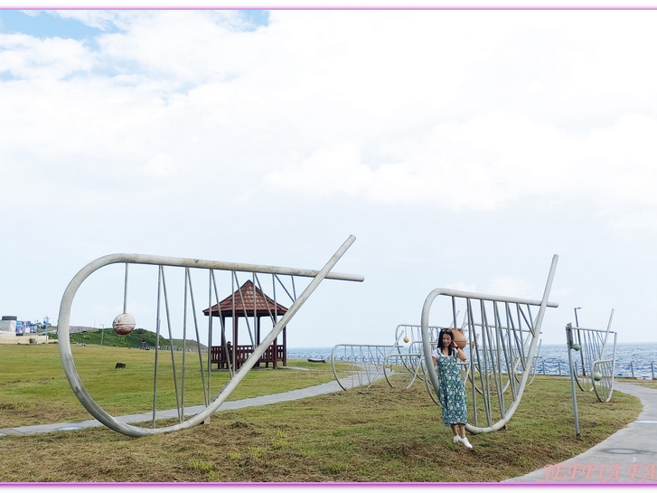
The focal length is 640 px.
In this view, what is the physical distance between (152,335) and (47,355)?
21838 millimetres

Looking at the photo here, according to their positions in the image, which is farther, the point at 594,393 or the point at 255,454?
the point at 594,393

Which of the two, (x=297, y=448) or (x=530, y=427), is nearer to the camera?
(x=297, y=448)

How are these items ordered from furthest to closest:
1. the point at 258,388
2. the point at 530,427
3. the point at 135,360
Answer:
the point at 135,360 → the point at 258,388 → the point at 530,427

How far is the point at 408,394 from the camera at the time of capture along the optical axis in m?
12.4

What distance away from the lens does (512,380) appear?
802cm

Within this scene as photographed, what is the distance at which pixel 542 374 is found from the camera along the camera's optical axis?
67.1 feet

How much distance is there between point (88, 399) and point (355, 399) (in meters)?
6.22

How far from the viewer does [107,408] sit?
10.2 metres

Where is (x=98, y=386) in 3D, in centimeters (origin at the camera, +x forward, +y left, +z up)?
(1409, 511, -311)

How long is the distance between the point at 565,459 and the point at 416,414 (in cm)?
326

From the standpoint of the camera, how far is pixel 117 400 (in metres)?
11.3

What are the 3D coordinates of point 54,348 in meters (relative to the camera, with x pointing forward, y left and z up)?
(27.50, 11.86, -4.43)

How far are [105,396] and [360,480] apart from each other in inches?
334

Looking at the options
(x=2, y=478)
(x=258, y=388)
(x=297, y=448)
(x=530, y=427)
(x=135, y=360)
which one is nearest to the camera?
(x=2, y=478)

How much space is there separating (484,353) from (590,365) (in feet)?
18.5

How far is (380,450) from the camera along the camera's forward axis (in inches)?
238

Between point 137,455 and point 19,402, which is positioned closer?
point 137,455

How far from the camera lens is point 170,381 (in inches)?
650

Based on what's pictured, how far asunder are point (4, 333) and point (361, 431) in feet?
130

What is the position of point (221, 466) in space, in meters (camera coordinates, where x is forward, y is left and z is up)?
(5.46, 0.92, -1.89)

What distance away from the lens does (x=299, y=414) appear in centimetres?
892

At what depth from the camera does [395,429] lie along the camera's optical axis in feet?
24.6
